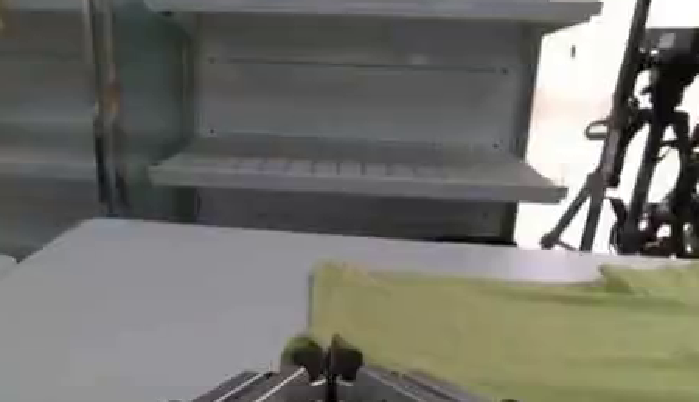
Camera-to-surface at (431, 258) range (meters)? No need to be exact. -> 0.6
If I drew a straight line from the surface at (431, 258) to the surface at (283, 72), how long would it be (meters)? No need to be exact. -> 1.0
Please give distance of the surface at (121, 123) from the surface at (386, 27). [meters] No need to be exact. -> 0.7
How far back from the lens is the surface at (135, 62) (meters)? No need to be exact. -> 1.0
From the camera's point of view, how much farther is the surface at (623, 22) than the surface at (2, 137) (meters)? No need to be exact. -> 0.2
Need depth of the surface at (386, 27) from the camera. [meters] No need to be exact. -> 1.4
